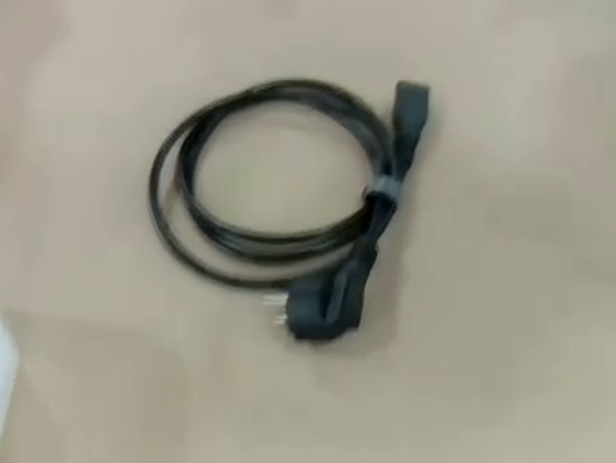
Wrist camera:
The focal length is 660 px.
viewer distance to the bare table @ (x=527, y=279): 15 inches
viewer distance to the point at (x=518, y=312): 15 inches
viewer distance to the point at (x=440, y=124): 18 inches
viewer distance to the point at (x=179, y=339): 15 inches
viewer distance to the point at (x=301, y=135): 18 inches
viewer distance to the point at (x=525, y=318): 15 inches
